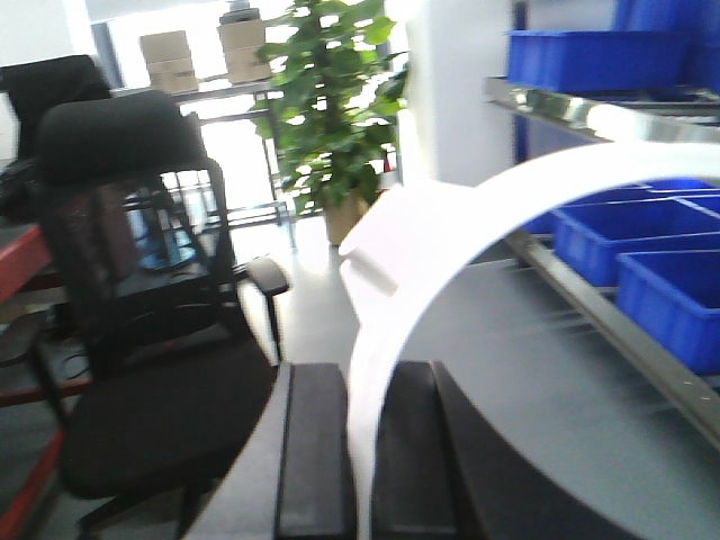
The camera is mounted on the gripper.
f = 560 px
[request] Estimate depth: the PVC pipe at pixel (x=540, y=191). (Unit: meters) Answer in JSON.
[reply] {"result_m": 0.09}
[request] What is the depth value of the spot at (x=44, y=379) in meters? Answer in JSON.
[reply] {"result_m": 1.29}
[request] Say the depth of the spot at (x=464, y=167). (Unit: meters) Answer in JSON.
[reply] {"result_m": 2.37}
